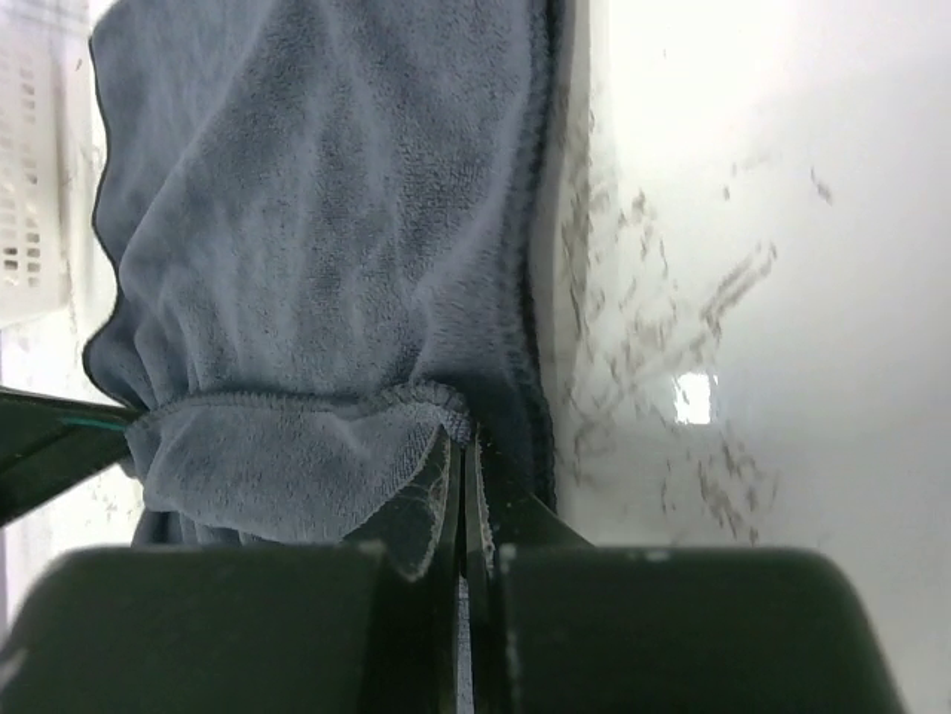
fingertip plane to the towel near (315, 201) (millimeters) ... 90
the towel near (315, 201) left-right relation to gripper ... left
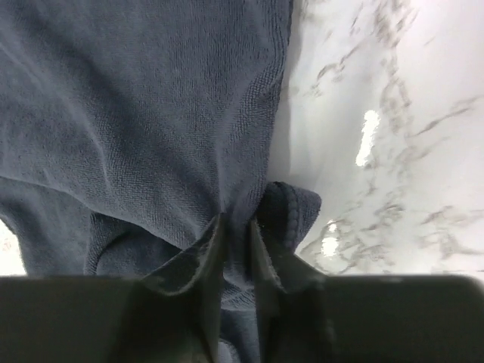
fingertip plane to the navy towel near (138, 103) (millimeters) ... 65
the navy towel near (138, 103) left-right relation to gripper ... left
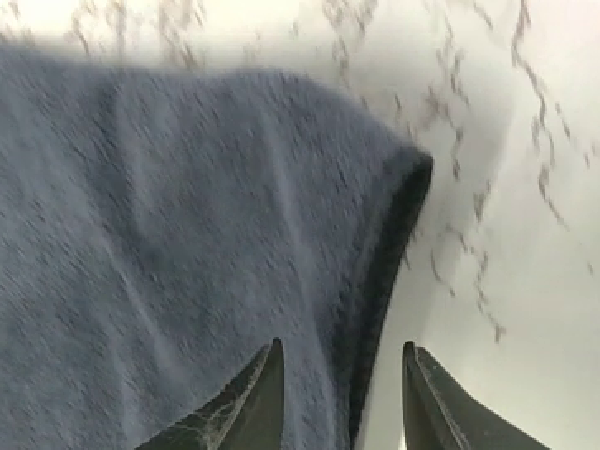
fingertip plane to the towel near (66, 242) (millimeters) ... 51
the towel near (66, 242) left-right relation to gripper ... left
